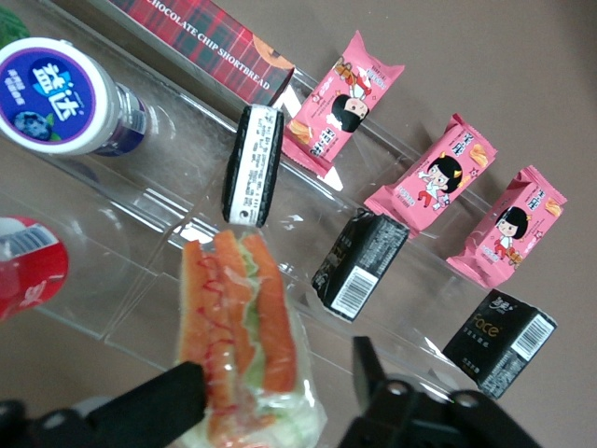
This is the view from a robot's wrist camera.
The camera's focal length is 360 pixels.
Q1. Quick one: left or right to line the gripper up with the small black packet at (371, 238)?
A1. right

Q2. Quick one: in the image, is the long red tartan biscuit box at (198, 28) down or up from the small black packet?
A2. up

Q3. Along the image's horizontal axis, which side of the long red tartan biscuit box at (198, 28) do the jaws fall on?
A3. right

